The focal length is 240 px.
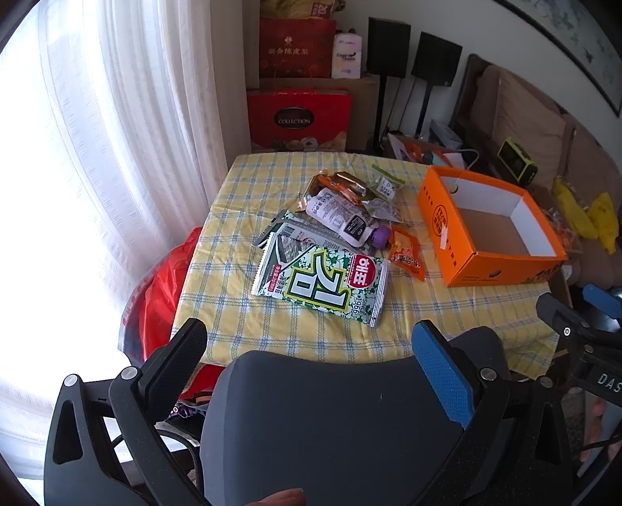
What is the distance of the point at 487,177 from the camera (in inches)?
13.45

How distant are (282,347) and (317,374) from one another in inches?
2.02

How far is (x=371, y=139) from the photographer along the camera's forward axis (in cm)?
102.5

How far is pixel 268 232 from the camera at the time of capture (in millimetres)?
320

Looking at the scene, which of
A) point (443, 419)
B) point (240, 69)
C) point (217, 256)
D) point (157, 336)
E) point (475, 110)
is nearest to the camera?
point (443, 419)

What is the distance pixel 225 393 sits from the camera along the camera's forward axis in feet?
0.621

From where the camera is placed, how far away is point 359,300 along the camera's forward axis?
10.03 inches

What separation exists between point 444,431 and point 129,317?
0.531 m

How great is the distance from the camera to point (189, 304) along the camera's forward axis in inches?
10.41

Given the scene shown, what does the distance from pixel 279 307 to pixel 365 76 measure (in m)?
0.829

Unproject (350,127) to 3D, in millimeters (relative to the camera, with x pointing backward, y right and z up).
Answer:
(-744, 133, 424)

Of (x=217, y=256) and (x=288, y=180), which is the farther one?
(x=288, y=180)

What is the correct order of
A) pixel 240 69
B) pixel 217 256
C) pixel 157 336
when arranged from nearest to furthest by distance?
pixel 217 256 → pixel 157 336 → pixel 240 69

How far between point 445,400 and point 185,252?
0.479 m

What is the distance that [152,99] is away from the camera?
259 millimetres

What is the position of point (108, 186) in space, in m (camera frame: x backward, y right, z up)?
(-0.285, -0.329, 0.108)

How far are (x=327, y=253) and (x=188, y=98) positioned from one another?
1.069 feet

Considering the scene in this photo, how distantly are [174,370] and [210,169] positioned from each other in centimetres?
42.3

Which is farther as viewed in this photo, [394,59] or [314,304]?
[394,59]

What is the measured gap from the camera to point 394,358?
0.726ft

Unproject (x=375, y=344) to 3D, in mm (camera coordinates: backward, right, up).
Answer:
(-235, 66, -95)

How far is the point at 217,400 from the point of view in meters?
0.189

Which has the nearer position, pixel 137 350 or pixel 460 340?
pixel 460 340
